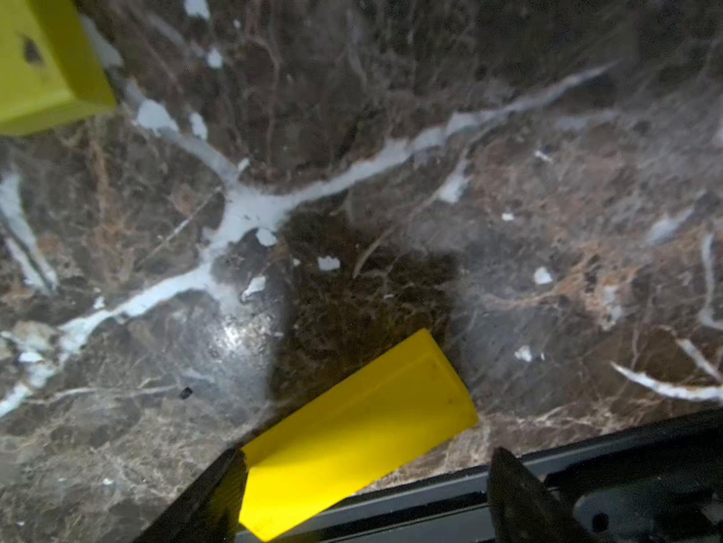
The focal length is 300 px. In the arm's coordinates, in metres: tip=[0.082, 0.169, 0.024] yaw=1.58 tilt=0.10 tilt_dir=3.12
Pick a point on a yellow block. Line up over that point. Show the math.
Yellow block: pixel (400, 406)
Where the gripper would land: (369, 442)
Error right in the picture ~ 0.010 m
Error up in the picture ~ 0.013 m
Picture right, in the arm's axes = (cos(yaw), sin(yaw)) = (cos(1.58), sin(1.58)) = (-0.009, 1.000)
Picture up, in the arm's axes = (-sin(yaw), cos(yaw)) = (-1.000, -0.009)
Move = error right * picture right + error up * picture up = 0.010 * (-0.009, 1.000) + 0.013 * (-1.000, -0.009) = (-0.013, 0.010) m
Target = tip + move = (0.082, 0.169) + (-0.013, 0.010) = (0.069, 0.179) m
Distance to move = sqrt((-0.013)**2 + 0.010**2) = 0.016 m
Already lined up (within 0.02 m)? 0.016 < 0.02, so yes
